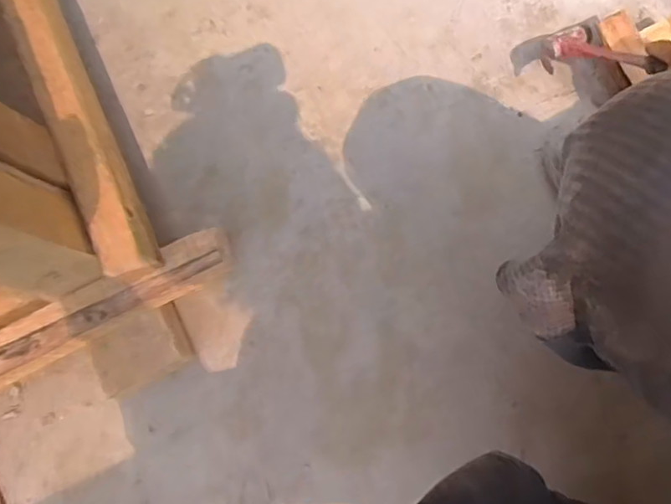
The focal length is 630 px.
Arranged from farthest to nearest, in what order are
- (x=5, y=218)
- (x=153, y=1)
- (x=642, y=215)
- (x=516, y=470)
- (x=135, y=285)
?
(x=153, y=1) → (x=135, y=285) → (x=5, y=218) → (x=516, y=470) → (x=642, y=215)

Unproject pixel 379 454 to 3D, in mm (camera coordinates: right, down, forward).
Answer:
(46, 194, 640)

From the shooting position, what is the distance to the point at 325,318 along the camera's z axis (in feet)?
2.161

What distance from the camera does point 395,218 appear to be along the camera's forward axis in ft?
2.180

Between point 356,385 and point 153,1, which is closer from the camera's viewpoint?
point 356,385

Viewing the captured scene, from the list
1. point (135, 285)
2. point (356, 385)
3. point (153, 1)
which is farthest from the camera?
point (153, 1)

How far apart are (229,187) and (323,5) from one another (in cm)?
23.6

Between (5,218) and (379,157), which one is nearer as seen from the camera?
(5,218)

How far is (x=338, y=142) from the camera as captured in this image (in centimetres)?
68.1

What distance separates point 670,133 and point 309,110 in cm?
51.3

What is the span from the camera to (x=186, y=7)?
725 millimetres

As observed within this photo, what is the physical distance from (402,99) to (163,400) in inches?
15.42

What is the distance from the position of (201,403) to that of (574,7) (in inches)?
22.93

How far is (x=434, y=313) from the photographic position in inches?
25.10

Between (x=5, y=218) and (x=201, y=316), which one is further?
(x=201, y=316)

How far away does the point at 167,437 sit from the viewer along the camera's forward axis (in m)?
0.653

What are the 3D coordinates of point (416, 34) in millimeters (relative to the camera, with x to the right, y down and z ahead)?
(93, -248, 687)

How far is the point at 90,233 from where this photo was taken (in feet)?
1.728

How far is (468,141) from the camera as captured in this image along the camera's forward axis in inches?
26.09

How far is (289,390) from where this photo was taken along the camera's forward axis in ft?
2.163

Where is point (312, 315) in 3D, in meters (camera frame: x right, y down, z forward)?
(-0.021, 0.062, 0.661)

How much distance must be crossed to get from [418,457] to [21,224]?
0.409m

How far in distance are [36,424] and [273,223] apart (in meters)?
0.299
